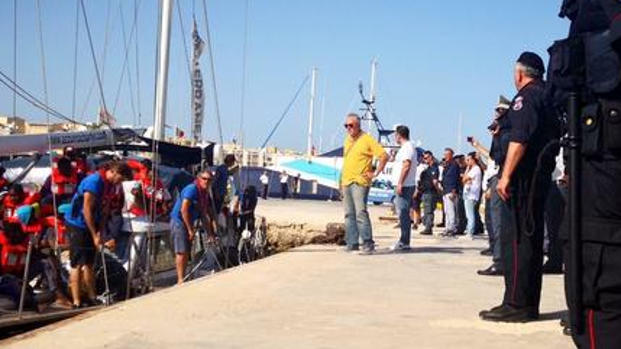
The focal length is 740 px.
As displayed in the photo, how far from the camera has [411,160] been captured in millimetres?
10533

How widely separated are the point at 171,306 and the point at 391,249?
5.48m

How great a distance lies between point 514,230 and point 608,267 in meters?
2.63

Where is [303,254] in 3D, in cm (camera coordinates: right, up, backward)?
(-9, -103, -958)

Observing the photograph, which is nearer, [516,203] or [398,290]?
[516,203]

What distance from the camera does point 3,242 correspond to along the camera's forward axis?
7.66 metres

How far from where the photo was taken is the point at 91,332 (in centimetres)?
428

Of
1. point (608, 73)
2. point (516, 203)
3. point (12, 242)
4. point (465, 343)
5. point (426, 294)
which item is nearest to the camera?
point (608, 73)

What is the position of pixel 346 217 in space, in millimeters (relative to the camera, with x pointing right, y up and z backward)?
(483, -576, -9806)

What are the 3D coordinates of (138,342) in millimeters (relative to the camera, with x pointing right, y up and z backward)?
(-923, -900, -4019)

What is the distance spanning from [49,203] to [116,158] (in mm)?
4012

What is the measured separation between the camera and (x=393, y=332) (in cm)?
442

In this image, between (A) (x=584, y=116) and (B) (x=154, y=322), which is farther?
(B) (x=154, y=322)

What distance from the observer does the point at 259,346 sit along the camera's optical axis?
397 centimetres

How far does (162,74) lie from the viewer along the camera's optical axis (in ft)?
52.3

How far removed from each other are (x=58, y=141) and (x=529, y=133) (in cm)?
856

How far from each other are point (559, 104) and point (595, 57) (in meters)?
0.29

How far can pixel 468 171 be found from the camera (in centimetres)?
1462

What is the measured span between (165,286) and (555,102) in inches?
301

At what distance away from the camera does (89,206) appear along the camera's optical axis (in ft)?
26.6

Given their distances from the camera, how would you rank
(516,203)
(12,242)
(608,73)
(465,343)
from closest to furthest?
(608,73) → (465,343) → (516,203) → (12,242)

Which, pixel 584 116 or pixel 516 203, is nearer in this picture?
pixel 584 116

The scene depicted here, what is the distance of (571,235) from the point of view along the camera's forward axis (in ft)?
8.12
